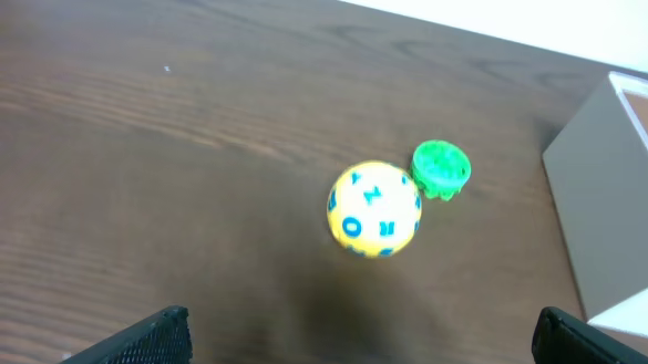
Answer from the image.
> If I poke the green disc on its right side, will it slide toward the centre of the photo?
yes
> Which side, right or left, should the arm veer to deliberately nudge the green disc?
right
